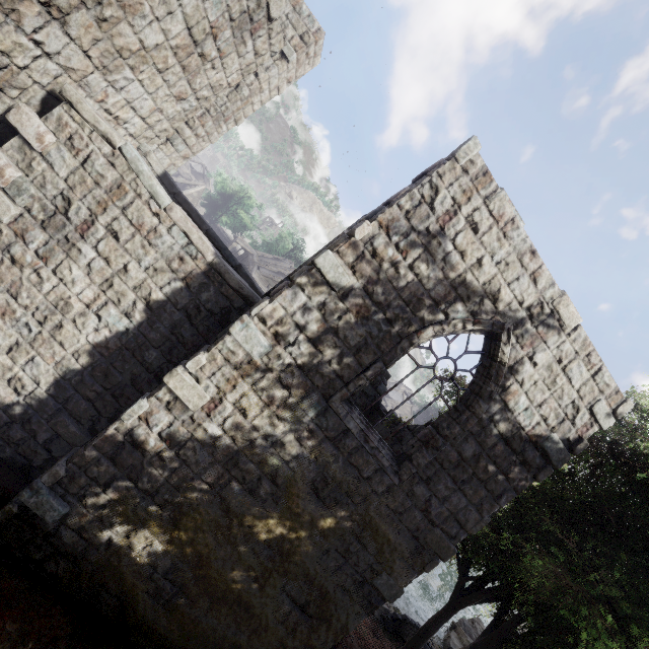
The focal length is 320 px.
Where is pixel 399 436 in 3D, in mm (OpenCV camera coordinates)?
(2196, 3302, 9562)

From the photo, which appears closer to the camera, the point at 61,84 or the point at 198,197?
the point at 61,84

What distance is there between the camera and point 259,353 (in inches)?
207

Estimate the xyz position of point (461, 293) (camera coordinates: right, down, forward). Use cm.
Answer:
(239, -54, 563)

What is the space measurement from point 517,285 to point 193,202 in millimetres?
35745

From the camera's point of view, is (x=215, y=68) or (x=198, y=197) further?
(x=198, y=197)

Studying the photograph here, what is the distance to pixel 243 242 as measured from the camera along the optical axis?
41.4 m

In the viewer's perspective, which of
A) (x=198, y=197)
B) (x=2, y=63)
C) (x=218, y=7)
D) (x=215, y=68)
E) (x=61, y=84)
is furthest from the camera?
(x=198, y=197)

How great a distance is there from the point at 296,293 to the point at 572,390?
5.57 m

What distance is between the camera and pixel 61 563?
17.6 ft

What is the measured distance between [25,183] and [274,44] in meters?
6.97

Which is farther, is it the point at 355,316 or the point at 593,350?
the point at 593,350

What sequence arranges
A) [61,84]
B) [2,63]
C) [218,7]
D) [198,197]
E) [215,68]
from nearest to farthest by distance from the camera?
[2,63]
[61,84]
[218,7]
[215,68]
[198,197]

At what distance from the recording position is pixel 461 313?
18.6 ft

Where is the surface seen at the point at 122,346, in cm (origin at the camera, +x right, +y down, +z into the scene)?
(-389, 42, 624)

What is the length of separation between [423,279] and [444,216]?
109cm

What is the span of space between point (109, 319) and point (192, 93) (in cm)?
617

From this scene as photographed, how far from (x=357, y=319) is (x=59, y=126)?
6127 millimetres

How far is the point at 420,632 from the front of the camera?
34.4 ft

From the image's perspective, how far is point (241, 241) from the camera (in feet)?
135

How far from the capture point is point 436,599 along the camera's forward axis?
28.8 m

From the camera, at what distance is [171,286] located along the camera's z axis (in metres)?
6.21

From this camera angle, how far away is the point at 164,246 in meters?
6.09
